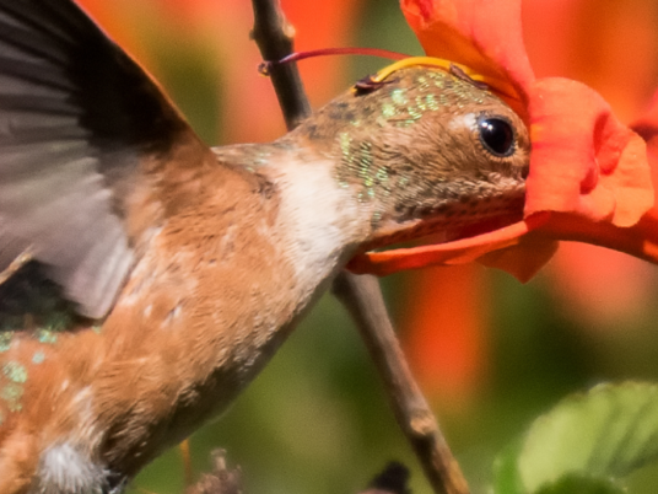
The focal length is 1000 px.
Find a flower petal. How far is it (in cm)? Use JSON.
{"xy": [583, 156], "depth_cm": 7.5}
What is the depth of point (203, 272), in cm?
7.4
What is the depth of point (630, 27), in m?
0.108
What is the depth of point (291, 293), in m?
0.075
